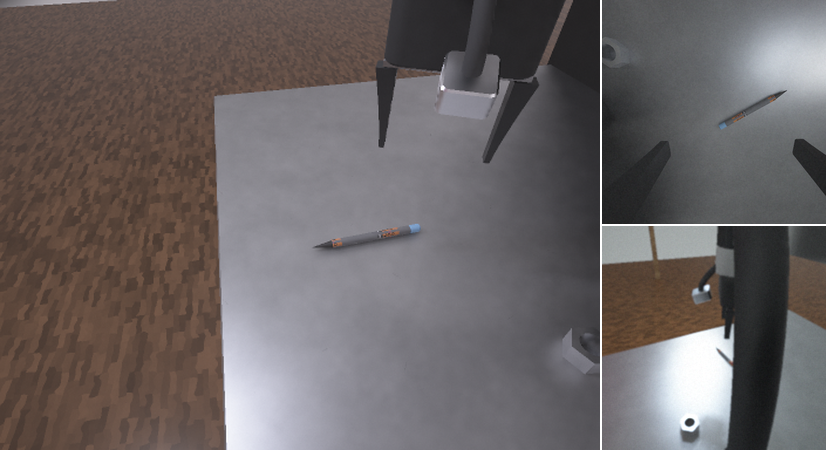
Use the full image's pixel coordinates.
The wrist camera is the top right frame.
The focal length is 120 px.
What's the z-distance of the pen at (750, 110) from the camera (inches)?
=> 9in.
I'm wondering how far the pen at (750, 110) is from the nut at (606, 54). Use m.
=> 0.27m.
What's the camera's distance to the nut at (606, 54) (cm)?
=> 22cm.
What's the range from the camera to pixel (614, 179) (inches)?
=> 13in.
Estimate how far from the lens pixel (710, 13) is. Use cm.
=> 20cm.
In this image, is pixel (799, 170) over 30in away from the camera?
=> No.
